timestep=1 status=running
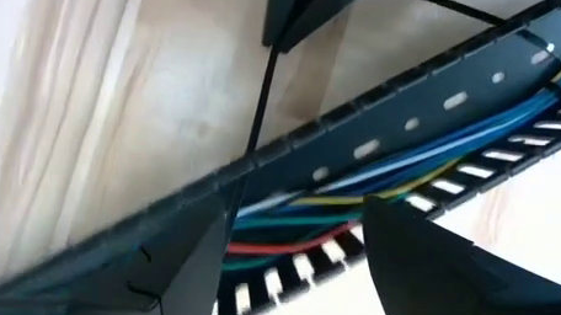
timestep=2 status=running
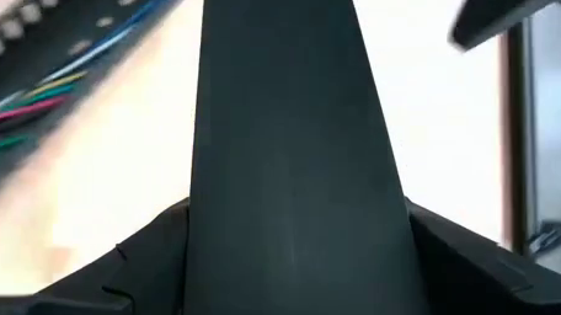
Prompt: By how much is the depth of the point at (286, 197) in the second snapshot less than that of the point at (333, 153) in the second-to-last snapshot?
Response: 9.2 cm

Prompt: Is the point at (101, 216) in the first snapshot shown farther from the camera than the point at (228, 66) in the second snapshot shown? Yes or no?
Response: Yes

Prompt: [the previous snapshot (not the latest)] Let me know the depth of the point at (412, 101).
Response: 17.7 cm

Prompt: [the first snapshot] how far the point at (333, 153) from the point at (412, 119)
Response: 3.9 cm

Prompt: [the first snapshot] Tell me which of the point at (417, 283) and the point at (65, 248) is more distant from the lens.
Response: The point at (65, 248)

